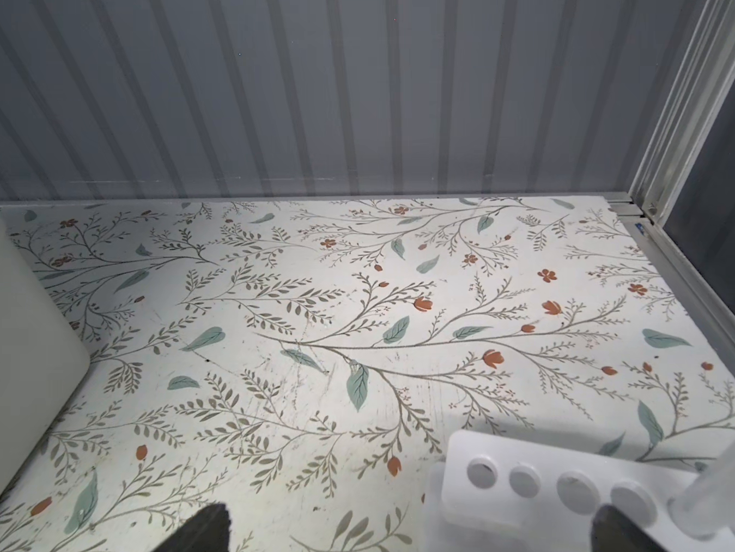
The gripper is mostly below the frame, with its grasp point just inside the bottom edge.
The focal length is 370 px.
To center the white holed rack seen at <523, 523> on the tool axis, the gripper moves 47 millimetres right and 50 millimetres down.
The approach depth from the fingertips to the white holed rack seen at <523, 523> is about 35 millimetres.
